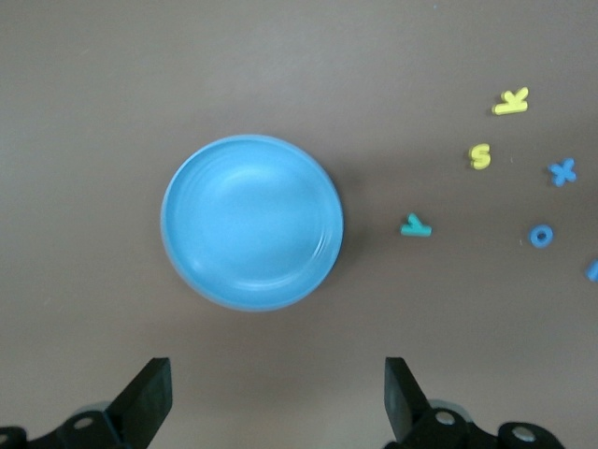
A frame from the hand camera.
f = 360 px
**Question:** Distance of the surface at (x=289, y=120) from the lens?
**Answer:** Approximately 38.6 cm

**Question:** Between the surface at (x=311, y=199) and the surface at (x=336, y=388), which is nearer the lens?
**Answer:** The surface at (x=311, y=199)

**Question:** From this vantage point, how far off is the surface at (x=208, y=51)?
**Answer:** Approximately 36.7 cm

**Question:** Distance of the surface at (x=237, y=41) from the lens?
**Answer:** Approximately 36.4 cm

**Question:** Please compute the straight-line distance between the surface at (x=237, y=41) and the surface at (x=336, y=388).
**Answer:** Approximately 43.6 cm

**Question:** The surface at (x=522, y=215) is how far from the surface at (x=289, y=120)?
**Answer:** Approximately 28.7 cm

**Question:** What distance is there between the surface at (x=399, y=238) and the surface at (x=311, y=199)?
**Answer:** Approximately 11.4 cm

